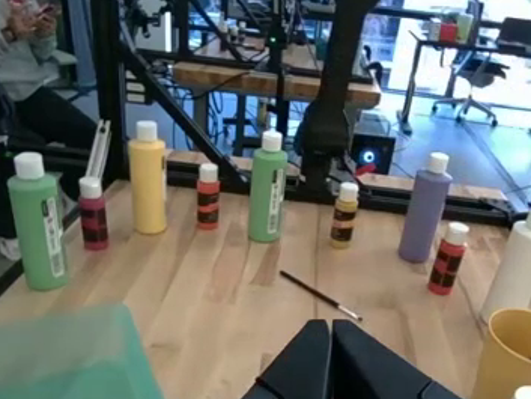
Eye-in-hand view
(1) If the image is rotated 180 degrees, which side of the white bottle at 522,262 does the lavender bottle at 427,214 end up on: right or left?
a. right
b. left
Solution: a.
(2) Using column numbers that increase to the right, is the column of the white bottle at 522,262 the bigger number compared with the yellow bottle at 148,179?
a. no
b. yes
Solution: b.
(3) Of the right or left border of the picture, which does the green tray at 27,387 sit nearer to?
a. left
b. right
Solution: a.
